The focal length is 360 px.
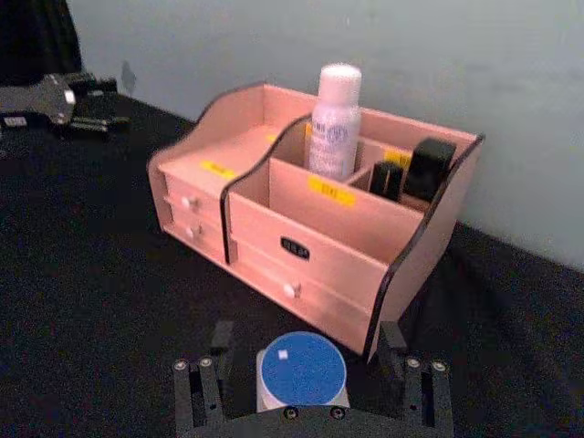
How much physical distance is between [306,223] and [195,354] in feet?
0.518

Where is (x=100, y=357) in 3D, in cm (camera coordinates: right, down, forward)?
(-15.4, 11.3, 29.1)

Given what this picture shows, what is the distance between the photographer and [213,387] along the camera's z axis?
0.125 m

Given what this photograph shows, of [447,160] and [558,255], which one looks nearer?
[447,160]

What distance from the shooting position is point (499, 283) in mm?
363

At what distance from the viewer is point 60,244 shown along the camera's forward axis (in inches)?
15.90

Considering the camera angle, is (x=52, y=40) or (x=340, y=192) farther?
(x=52, y=40)

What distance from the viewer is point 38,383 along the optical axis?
10.66 inches

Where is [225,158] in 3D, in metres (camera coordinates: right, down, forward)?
(-0.072, -0.068, 0.405)

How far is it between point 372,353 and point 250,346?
101mm

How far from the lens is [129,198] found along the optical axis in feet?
1.597

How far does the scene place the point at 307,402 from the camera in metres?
0.207

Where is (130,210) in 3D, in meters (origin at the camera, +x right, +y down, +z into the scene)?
(-0.206, -0.011, 0.464)

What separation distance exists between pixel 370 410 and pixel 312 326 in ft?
0.278

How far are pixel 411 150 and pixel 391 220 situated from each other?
0.385 feet

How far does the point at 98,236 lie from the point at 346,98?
12.56 inches

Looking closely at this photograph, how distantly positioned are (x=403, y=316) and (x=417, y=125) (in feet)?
0.618

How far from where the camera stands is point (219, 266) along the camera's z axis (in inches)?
15.01

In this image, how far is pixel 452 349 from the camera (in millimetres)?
302

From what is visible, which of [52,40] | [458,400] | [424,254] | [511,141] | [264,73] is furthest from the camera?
[52,40]

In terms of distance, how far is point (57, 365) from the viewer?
11.16 inches

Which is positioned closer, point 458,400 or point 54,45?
point 458,400

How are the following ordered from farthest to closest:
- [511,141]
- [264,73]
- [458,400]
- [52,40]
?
1. [52,40]
2. [264,73]
3. [511,141]
4. [458,400]
